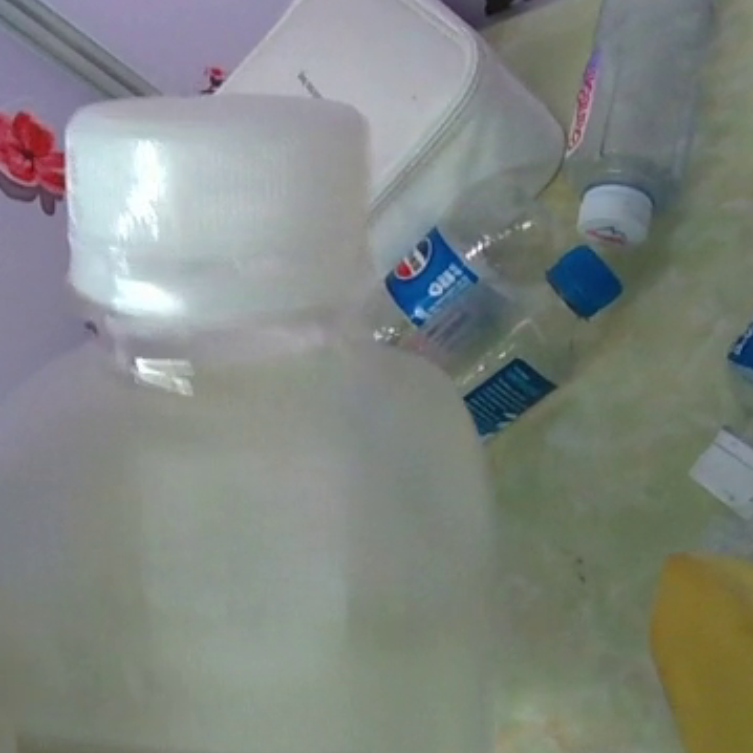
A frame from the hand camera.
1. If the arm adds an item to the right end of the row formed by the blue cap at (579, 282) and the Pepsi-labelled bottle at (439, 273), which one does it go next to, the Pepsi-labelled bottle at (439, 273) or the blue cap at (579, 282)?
The blue cap.
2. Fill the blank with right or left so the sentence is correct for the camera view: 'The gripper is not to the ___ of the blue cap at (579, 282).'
Right.
